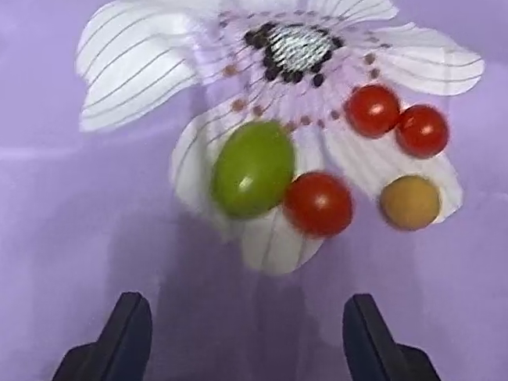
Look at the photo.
**Question:** Switching this landscape shot to portrait by rotating it 90 degrees to the right, is the tan fruit near (408, 203) above or below the green tomato near (254, 170)?
**Answer:** below

**Question:** Which edge of the image, right or left, should be trimmed inward to remove the tan fruit near (408, 203) while keeping the green tomato near (254, 170)?
**Answer:** right

